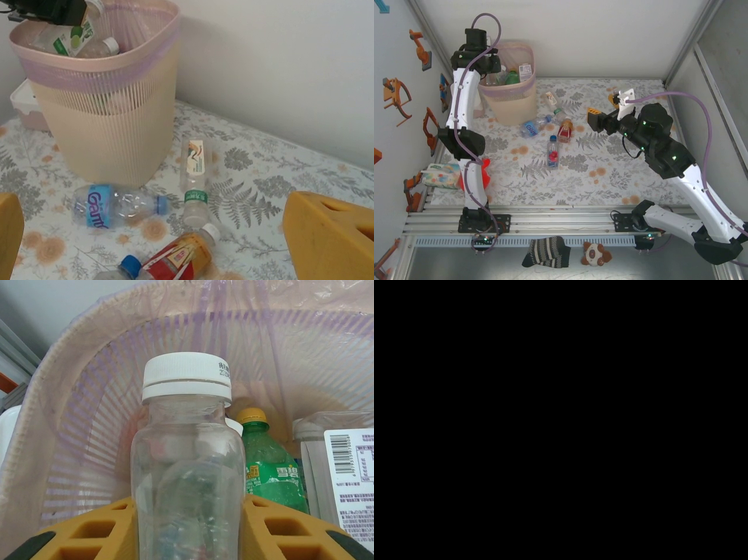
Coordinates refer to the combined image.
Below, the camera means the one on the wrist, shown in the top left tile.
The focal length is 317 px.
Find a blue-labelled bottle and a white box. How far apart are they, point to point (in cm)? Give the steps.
Blue-labelled bottle: pixel (107, 204), depth ≈ 52.3 cm
White box: pixel (26, 102), depth ≈ 72.7 cm
Difference across the image ≈ 27.3 cm
Depth difference = 72.7 − 52.3 = 20.4 cm
Distance = √(difference across the image² + depth difference²) = √(27.3² + 20.4²) = 34.1 cm
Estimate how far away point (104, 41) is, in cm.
59.5
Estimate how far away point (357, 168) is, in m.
0.605
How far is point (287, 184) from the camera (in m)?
0.588
